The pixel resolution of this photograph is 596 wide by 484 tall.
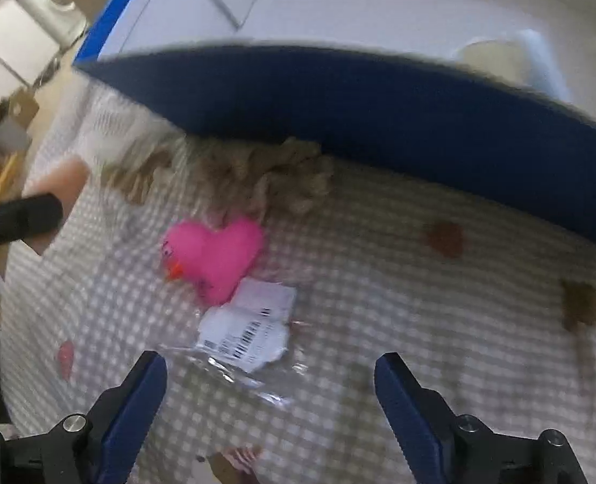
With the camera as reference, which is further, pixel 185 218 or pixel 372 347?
pixel 185 218

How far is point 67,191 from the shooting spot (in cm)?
12.6

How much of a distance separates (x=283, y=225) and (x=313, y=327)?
2.35 inches

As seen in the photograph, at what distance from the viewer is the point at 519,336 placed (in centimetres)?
12.7

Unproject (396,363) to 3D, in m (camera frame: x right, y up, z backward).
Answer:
(0.033, -0.039, -0.100)

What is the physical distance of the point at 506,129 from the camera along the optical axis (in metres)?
0.089

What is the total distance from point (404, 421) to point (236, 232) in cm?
10.7

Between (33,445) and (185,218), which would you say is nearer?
(33,445)

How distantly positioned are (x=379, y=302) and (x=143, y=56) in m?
0.152

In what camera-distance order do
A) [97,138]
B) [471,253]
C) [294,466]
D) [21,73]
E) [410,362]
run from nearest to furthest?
[294,466] → [410,362] → [471,253] → [97,138] → [21,73]

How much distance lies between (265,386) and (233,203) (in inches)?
4.01

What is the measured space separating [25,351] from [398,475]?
247 mm

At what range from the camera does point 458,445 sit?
64 millimetres

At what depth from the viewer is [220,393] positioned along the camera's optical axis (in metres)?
0.133

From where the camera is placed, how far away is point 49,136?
28.1 cm

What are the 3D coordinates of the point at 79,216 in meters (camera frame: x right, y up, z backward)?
(-0.172, 0.024, -0.222)

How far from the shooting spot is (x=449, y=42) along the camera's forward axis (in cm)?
18.7

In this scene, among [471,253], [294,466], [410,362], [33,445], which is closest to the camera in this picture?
[33,445]

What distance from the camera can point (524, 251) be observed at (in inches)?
5.89

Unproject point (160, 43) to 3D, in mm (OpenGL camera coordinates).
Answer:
(-87, 135, -178)

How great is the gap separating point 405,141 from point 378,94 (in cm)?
4.0

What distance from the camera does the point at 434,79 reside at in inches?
3.20

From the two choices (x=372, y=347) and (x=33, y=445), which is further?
(x=372, y=347)
